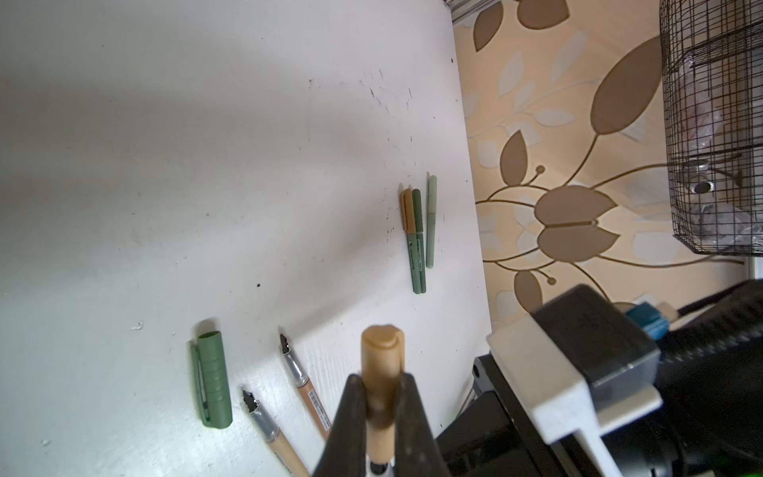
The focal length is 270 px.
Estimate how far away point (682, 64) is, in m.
0.364
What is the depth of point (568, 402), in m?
0.089
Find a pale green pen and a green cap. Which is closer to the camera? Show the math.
Pale green pen: pixel (433, 177), depth ≈ 42.6 cm
Green cap: pixel (213, 393), depth ≈ 16.8 cm
Depths: 16.8 < 42.6
Closer to the camera: green cap
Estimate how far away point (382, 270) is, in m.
0.326
